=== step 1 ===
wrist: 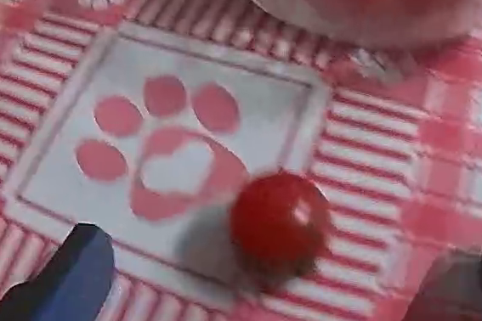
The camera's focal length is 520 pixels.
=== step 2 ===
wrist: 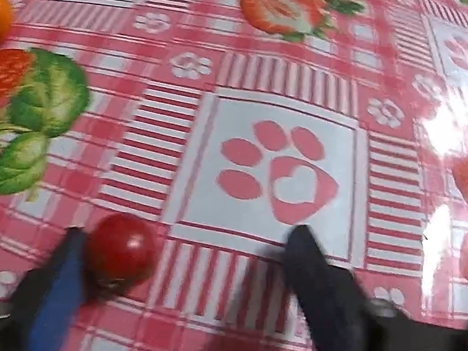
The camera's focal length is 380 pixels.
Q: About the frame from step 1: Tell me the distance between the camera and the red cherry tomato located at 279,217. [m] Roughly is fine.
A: 0.11
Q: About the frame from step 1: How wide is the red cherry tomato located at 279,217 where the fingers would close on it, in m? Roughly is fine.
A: 0.02
